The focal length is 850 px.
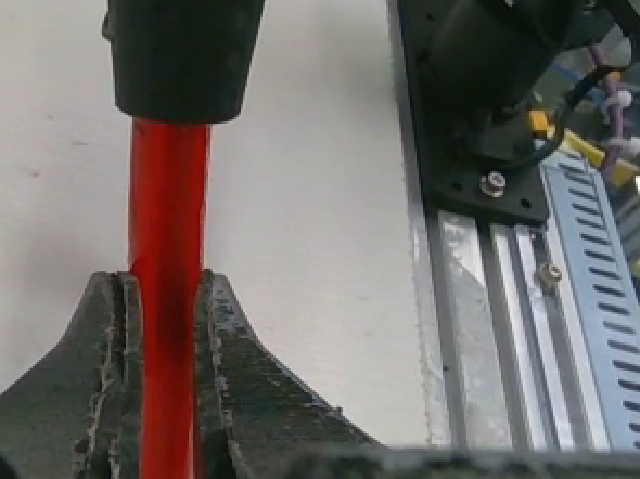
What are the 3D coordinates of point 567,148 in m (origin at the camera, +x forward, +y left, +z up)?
(0.528, -0.142, 0.054)

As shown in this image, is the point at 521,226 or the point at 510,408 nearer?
the point at 510,408

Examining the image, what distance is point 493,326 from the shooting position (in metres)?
0.42

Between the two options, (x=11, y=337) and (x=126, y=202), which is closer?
(x=11, y=337)

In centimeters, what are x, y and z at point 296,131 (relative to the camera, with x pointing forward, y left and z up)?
(44.6, 1.3, 5.7)

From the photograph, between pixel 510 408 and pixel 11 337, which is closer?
pixel 11 337

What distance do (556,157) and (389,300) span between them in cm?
17.3

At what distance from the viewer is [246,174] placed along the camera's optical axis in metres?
0.41

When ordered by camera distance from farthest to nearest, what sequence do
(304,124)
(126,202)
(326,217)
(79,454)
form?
1. (304,124)
2. (326,217)
3. (126,202)
4. (79,454)

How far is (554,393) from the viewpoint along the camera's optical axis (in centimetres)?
41.4

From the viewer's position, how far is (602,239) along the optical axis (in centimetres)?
49.0

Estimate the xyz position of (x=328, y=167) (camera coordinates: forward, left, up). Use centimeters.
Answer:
(43.9, -0.3, 3.7)

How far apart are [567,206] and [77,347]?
426 millimetres

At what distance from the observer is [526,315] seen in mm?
435

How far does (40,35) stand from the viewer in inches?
16.36

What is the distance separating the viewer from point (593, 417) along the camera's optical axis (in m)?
0.41

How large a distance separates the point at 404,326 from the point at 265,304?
0.217 feet

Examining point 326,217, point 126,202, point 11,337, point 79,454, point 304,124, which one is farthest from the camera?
point 304,124

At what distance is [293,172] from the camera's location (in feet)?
1.41

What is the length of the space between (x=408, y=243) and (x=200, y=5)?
32.3cm

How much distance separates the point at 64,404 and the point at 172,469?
65 mm

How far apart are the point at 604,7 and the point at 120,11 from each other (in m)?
0.36

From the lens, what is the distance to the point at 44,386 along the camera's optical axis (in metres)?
0.09
